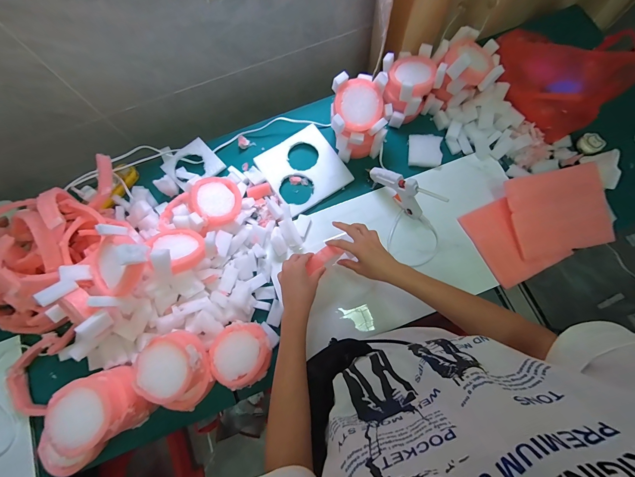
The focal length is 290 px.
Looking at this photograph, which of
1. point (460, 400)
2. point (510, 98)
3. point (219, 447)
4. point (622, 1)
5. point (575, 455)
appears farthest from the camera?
point (219, 447)

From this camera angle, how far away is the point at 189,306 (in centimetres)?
54.2

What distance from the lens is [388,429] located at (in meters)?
0.281

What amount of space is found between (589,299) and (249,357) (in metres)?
1.547

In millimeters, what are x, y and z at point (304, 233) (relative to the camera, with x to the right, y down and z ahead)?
(-29, -11, 649)

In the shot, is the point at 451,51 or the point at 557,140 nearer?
the point at 451,51

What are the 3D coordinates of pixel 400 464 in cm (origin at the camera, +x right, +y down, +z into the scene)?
(6.6, 17.8, 22.9)

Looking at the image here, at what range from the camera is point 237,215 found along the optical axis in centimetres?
60.4

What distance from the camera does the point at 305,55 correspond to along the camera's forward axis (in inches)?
32.83

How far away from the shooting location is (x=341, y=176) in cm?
68.0

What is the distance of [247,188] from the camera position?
2.180 feet

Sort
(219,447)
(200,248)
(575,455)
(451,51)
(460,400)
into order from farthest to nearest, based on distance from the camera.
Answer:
(219,447), (451,51), (200,248), (460,400), (575,455)

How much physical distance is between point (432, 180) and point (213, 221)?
50.8cm

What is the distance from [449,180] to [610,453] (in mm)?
596

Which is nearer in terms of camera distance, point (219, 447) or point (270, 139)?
point (270, 139)

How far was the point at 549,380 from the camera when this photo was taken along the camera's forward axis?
26.2 cm

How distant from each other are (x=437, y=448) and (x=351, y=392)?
0.140 metres

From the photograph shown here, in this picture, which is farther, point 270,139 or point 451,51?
point 270,139

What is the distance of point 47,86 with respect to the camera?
61.1 centimetres

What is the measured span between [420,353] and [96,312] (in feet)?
1.596

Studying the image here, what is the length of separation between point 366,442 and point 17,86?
0.895 meters

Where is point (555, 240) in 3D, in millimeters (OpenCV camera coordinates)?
(512, 4, 624)

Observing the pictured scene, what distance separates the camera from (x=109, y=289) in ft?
1.584
